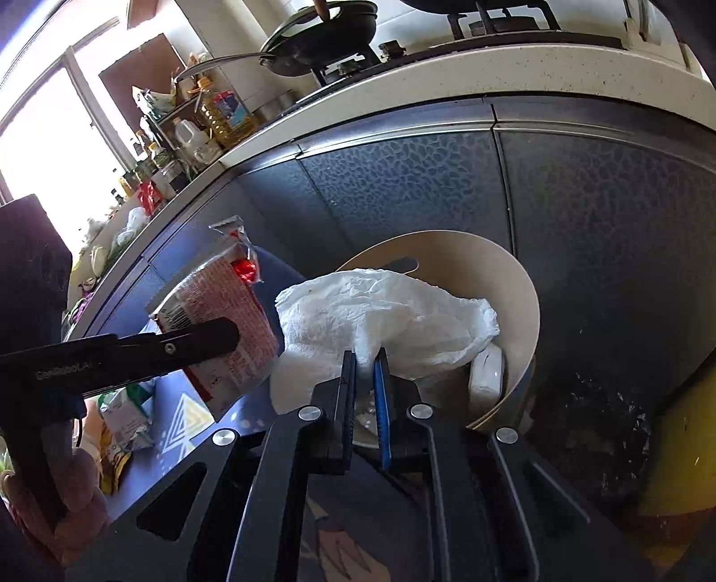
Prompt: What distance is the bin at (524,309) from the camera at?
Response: roughly 18.5 centimetres

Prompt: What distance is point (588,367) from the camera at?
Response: roughly 34.2 centimetres

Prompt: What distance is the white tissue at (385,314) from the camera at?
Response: roughly 11.5 centimetres

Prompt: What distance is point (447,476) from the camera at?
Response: roughly 5.0 centimetres

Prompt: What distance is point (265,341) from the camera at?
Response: roughly 14.4 centimetres

